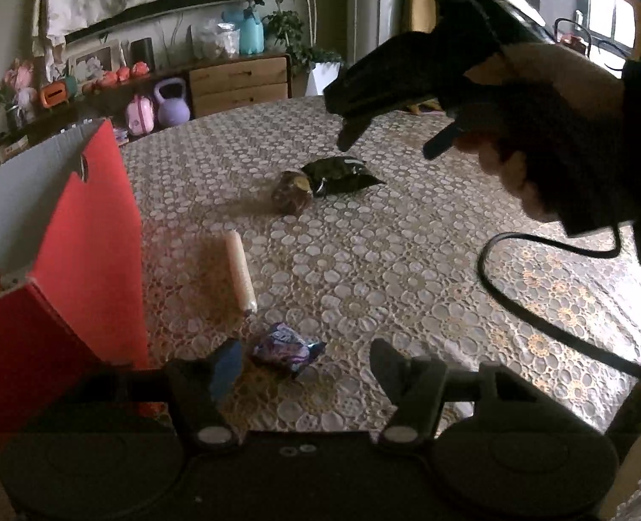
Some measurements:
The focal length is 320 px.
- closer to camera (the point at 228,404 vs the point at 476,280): the point at 228,404
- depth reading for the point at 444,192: 12 in
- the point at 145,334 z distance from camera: 7 in
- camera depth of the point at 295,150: 15 in
